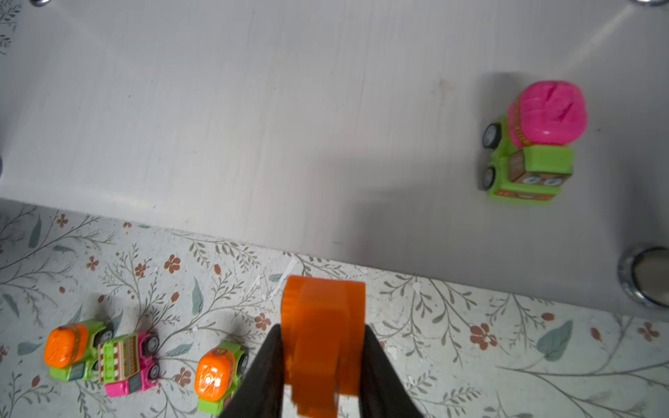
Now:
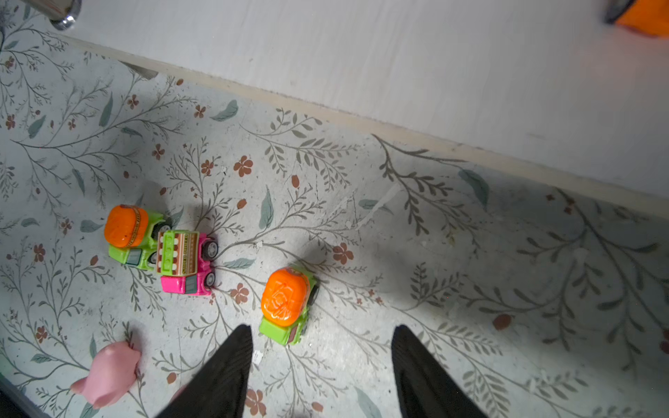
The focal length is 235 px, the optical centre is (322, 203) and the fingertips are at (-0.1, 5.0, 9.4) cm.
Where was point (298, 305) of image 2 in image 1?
[226, 378]
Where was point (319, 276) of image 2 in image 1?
[247, 345]
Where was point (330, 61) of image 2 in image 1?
[211, 203]
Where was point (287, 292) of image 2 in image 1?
[213, 372]
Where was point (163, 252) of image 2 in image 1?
[104, 362]
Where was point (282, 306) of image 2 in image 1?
[211, 384]
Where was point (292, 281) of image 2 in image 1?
[217, 361]
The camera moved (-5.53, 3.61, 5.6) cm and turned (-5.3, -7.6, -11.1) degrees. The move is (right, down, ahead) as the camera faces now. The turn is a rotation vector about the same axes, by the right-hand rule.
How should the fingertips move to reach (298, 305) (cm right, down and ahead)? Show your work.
Same point in image 1: (226, 378)
Lens distortion: small
With the camera's turn undone = (226, 378) rotated by (5.3, 7.6, 11.1) degrees = (239, 323)
Disparity in x = 239 - 298 = -59 px
Pixels from centre = 239 - 322 = -83 px
Depth = (focal length · move right - pixels from centre · move ahead) / disparity = (235 · (-5.53) - (-83) · 5.6) / (-59) = (-1299.55 - (-464.8)) / (-59) = -834.75 / (-59) = 14.1 cm
Right of the camera ≈ -1.5 cm
Down from the camera ≈ 5.7 cm
Offset = (right, down, depth) - fingertips = (-1.5, 5.7, 14.1) - (-0.1, 5.0, 9.4) = (-1.4, 0.7, 4.7) cm
Would closing now pinch that exact spot? no
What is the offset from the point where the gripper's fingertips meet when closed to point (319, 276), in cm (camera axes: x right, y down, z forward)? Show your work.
Same point in image 1: (247, 345)
Lens distortion: small
With the camera's turn undone = (247, 345) rotated by (5.3, 7.6, 11.1) degrees = (261, 300)
Disparity in x = 261 - 319 = -58 px
Pixels from centre = 261 - 322 = -61 px
Depth = (focal length · move right - pixels from centre · move ahead) / disparity = (235 · (-5.53) - (-61) · 5.6) / (-58) = (-1299.55 - (-341.6)) / (-58) = -957.95 / (-58) = 16.5 cm
Right of the camera ≈ -0.2 cm
Down from the camera ≈ 4.8 cm
Offset = (right, down, depth) - fingertips = (-0.2, 4.8, 16.5) - (-0.1, 5.0, 9.4) = (-0.1, -0.2, 7.1) cm
Would closing now pinch that exact spot? no
